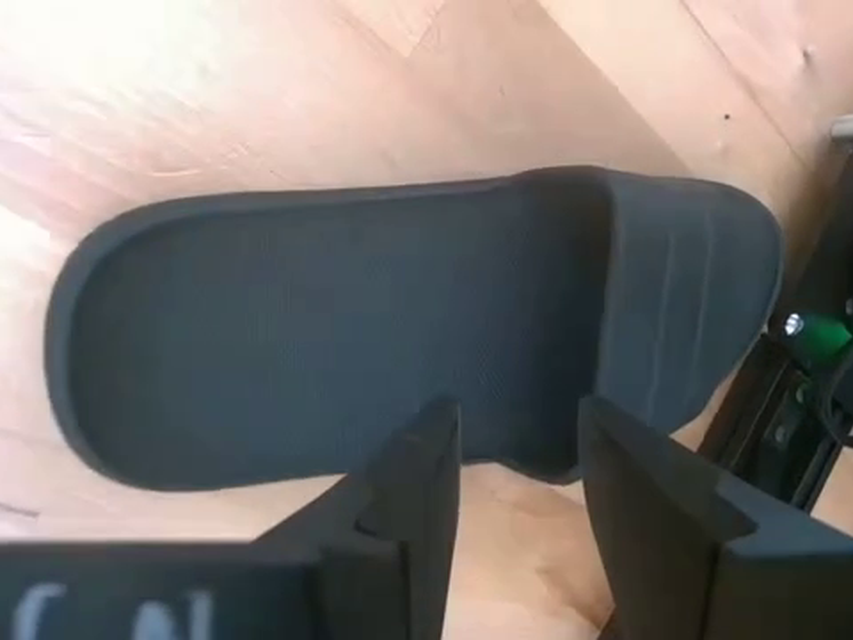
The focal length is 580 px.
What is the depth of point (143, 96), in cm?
14.7
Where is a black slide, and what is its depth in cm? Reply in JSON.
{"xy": [269, 317], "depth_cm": 14.2}
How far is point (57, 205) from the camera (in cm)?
14.1
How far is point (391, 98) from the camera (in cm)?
17.7
